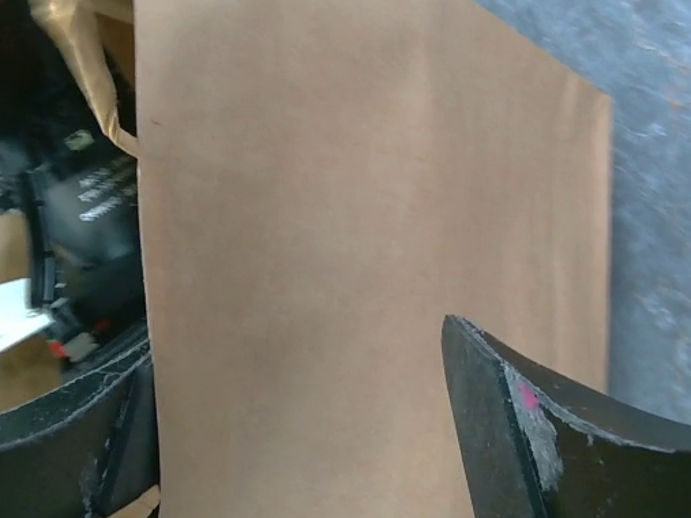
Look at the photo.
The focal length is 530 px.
distance the spot at (458, 382) and the spot at (85, 495)
(Unit: centimetres) Answer in JSON.
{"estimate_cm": 8.7}

Looking at this photo, what's the depth of the spot at (57, 495) (centimetres)? Answer in JSON.
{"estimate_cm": 6.9}

Please verify whether the lens is less than 30 centimeters from the spot at (25, 363). Answer in JSON.
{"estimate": true}

Estimate the real-world distance between the spot at (530, 408) and the spot at (156, 500). (Unit: centimetres) Answer in JSON.
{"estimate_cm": 7.6}

Quick one: how much further out is the spot at (458, 382) than the spot at (85, 495) (centimetres)? Answer in JSON.
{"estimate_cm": 5.6}

Quick one: depth of the spot at (156, 500) (centimetres)? Answer in JSON.
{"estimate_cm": 10.7}

Depth of the spot at (434, 402) from the viewer (centimetres)? Answer in JSON.
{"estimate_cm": 19.9}

